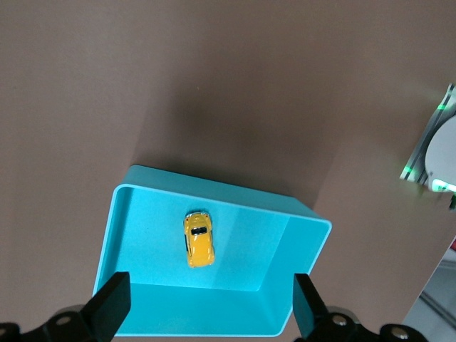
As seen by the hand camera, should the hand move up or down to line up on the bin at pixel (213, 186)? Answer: up
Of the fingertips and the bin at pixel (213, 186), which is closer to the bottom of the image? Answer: the fingertips
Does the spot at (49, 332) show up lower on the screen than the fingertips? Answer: yes
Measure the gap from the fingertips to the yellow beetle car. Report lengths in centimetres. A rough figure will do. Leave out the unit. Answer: 30
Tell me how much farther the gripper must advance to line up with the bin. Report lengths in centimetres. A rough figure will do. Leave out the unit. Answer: 26
